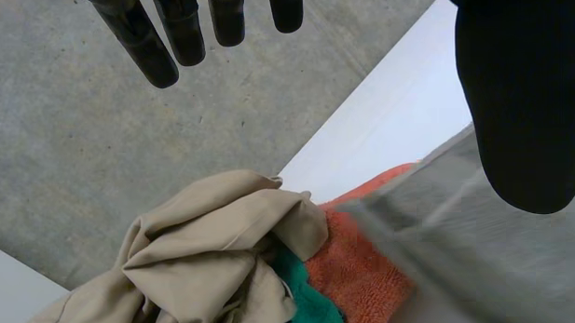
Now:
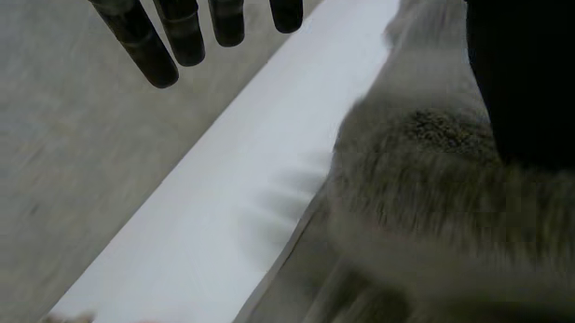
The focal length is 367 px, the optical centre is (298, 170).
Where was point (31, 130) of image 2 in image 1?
[244, 58]
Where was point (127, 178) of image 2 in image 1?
[308, 105]
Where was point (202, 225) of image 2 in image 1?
[413, 119]
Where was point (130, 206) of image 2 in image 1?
[308, 129]
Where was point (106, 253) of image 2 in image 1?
[294, 164]
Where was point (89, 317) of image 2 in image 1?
[309, 195]
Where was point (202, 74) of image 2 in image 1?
[373, 16]
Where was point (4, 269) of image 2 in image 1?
[219, 169]
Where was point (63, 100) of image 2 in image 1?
[268, 35]
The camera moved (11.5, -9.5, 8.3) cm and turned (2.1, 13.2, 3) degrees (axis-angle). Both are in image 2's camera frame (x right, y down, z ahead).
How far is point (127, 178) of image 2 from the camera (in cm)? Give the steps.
Match in image 1: (308, 105)
Lens distortion: small
With the camera's turn undone = (308, 105) rotated by (-2.1, -13.2, -3) degrees = (219, 119)
Parallax in x = 219 - 127 = 92 px
Pixels from centre = 219 - 298 = -79 px
Depth = (focal length × move right - pixels from centre × move ahead) / parallax = (367 × 11.5 - (-79) × 8.3) / 92 = (4220.5 - (-655.7)) / 92 = 4876.2 / 92 = 53.0 cm
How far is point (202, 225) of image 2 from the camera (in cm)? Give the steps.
Match in image 1: (413, 119)
Lens distortion: small
With the camera's turn undone = (413, 119) rotated by (-2.1, -13.2, -3) degrees = (322, 131)
Parallax in x = 322 - 202 = 120 px
Pixels from centre = 322 - 298 = 24 px
Depth = (focal length × move right - pixels from centre × move ahead) / parallax = (367 × 11.5 - 24 × 8.3) / 120 = (4220.5 - 199.2) / 120 = 4021.3 / 120 = 33.5 cm
